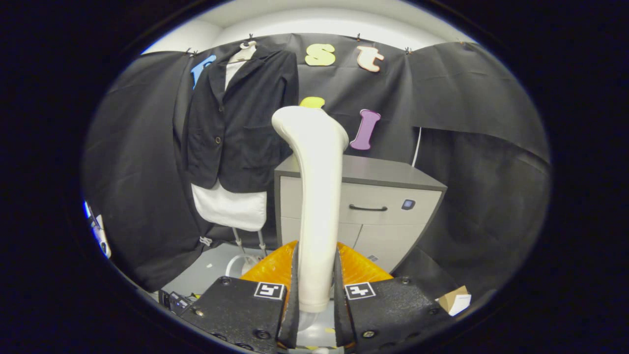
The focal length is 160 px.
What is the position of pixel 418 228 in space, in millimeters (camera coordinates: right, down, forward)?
(360, 203, 461)

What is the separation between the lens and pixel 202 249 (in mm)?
1122

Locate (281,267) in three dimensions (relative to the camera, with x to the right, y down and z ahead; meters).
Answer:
(-0.026, 0.069, 0.091)

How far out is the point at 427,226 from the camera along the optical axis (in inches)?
18.04

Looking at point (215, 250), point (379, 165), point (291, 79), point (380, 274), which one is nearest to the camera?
point (380, 274)

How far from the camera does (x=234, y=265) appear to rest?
1038 millimetres

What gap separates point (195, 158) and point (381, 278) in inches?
25.18

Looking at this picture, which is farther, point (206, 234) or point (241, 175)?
point (206, 234)

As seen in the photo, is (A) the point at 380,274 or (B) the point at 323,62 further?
(B) the point at 323,62

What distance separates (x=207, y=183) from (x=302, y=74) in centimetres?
86.0

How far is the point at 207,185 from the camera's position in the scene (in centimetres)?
46.4

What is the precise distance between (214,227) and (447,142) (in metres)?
1.987

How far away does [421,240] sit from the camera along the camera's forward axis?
2.547 ft

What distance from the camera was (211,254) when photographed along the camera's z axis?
3.671 feet

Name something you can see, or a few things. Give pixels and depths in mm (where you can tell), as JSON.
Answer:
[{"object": "small box", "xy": [454, 300]}, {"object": "garment steamer", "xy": [314, 197]}, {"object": "cabinet", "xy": [388, 197], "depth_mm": 416}]

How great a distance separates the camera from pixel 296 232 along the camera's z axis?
0.477m

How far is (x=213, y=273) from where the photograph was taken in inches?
36.26

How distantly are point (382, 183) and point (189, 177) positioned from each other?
26.78 inches
